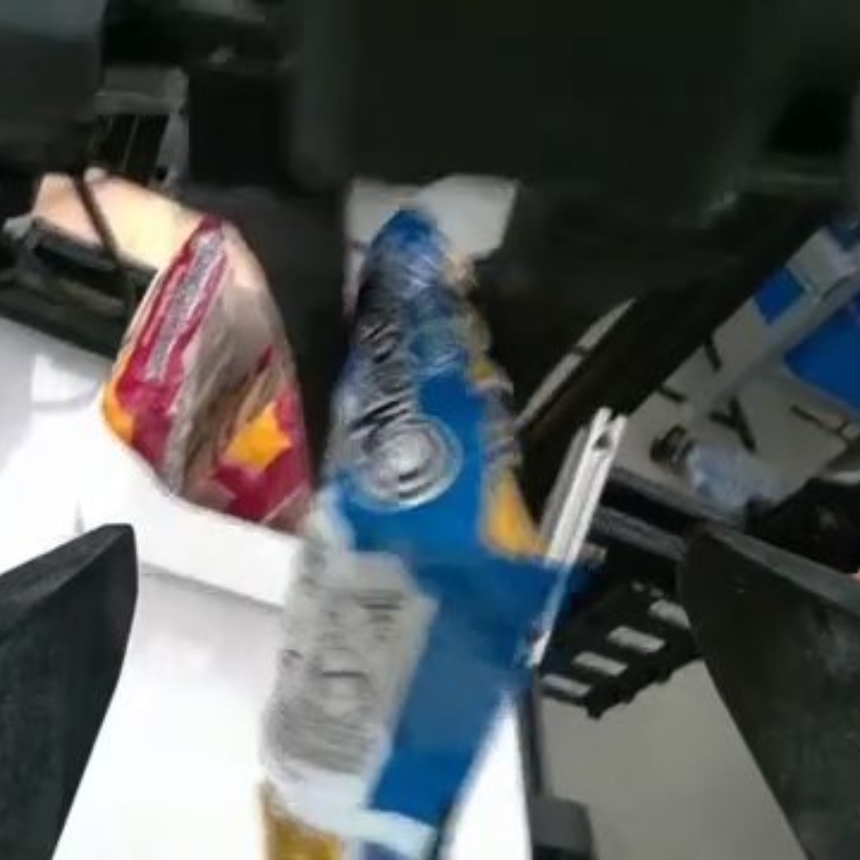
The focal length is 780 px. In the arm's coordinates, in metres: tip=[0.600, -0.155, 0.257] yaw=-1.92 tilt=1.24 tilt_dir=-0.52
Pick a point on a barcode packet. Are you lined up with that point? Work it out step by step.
Barcode packet: at (424, 593)
Spot straight below the gripper: (419, 571)
Offset right in the image: about 0.000 m
Offset up in the image: about -0.004 m
Image right, in the arm's axes = (cos(yaw), sin(yaw)) = (cos(-1.92), sin(-1.92)) = (-0.342, -0.940)
Image up, in the arm's axes = (-sin(yaw), cos(yaw)) = (0.940, -0.342)
Move = offset right * image right + offset up * image up = 0.000 * (-0.342, -0.940) + (-0.004) * (0.940, -0.342) = (-0.004, 0.001) m
New position = tip + move = (0.600, -0.155) + (-0.004, 0.001) = (0.596, -0.154) m
Length of the move = sqrt((-0.004)^2 + 0.001^2) = 0.004 m
Lined up (within 0.02 m)? 0.004 < 0.02, so yes
